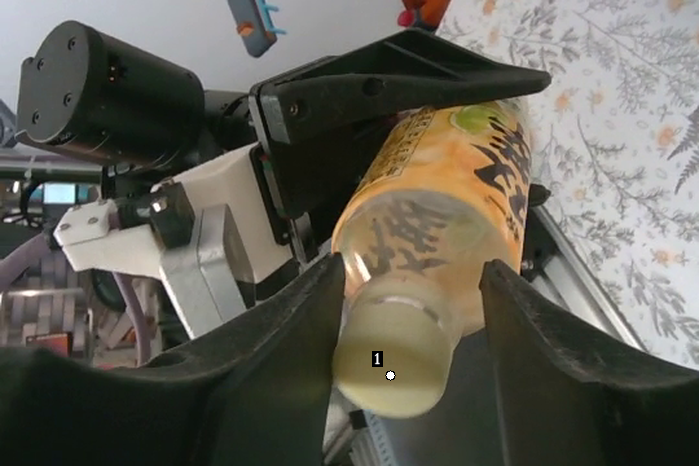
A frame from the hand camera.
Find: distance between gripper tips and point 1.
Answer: 1.3 in
